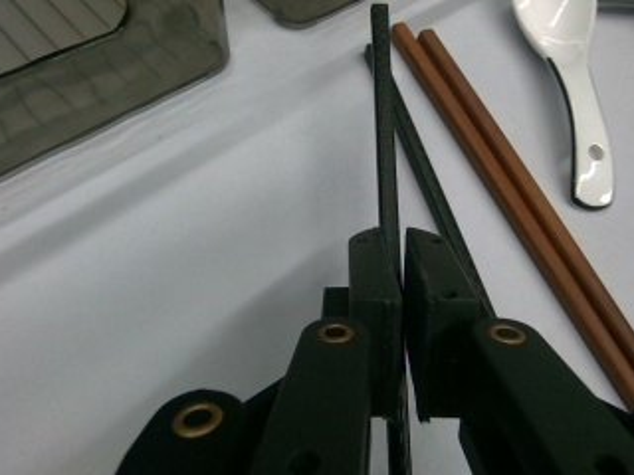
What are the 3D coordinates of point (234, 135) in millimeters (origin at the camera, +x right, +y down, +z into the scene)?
(-29, -37, 158)

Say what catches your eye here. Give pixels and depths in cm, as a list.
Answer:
- brown chopsticks [512, 187]: 14.9 cm

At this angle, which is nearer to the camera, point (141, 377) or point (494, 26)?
point (141, 377)

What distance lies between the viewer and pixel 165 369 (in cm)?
12.0

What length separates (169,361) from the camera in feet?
0.397

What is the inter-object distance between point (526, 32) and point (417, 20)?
0.161ft

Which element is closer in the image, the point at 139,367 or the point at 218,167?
the point at 139,367

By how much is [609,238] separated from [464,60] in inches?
3.81

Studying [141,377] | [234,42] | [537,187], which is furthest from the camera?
[234,42]

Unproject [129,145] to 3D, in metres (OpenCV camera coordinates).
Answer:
(-0.063, -0.031, 0.153)

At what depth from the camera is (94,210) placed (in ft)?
0.460

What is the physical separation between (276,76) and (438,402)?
5.51 inches

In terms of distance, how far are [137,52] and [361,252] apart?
0.103m

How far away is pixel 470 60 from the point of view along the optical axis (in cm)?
18.5

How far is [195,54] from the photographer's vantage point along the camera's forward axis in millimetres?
157

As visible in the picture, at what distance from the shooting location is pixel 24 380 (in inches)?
4.60

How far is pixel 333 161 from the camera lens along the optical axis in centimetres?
15.6

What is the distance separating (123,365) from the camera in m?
0.120
